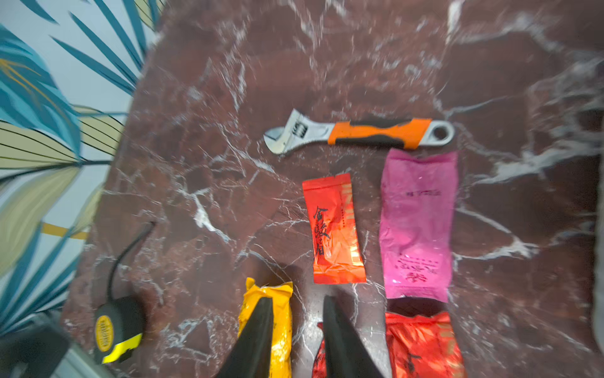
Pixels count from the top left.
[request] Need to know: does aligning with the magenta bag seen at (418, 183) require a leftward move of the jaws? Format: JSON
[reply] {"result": false}
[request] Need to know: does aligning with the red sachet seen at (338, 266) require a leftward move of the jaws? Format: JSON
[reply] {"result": false}
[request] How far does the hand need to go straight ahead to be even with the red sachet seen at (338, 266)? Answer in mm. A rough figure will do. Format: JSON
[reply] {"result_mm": 104}
